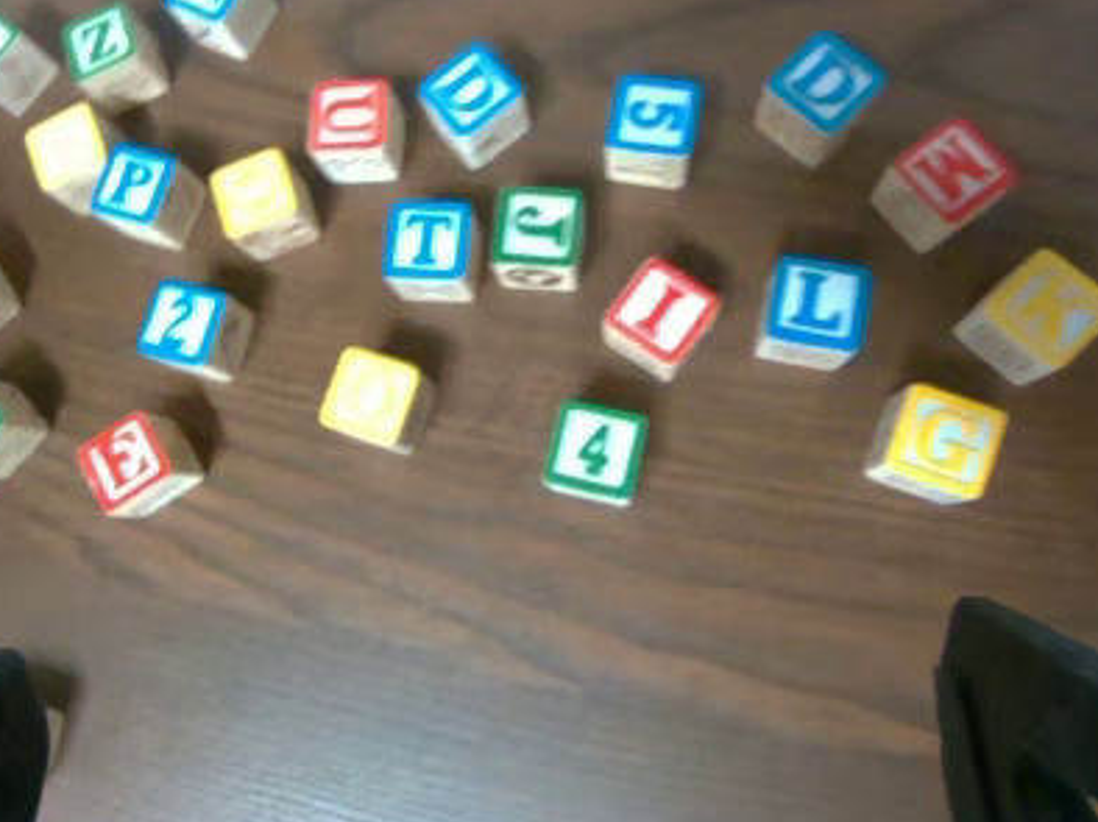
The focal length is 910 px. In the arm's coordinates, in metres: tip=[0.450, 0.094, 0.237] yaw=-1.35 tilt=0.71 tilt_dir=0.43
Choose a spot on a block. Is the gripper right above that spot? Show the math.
Block: at (1043, 316)
Spot straight below the gripper: (577, 643)
Offset right in the picture ≈ 0.155 m
Offset up in the picture ≈ 0.105 m
Picture right, in the arm's axes = (cos(yaw), sin(yaw)) = (cos(-1.35), sin(-1.35)) = (0.219, -0.976)
Picture up, in the arm's axes = (-sin(yaw), cos(yaw)) = (0.976, 0.219)
Move = offset right × picture right + offset up × picture up = 0.155 × (0.219, -0.976) + 0.105 × (0.976, 0.219) = (0.136, -0.128) m
New position = tip + move = (0.450, 0.094) + (0.136, -0.128) = (0.586, -0.034) m
Length of the move = √(0.136² + (-0.128)²) = 0.187 m
Lined up (within 0.02 m)? 0.187 ≥ 0.02, so no
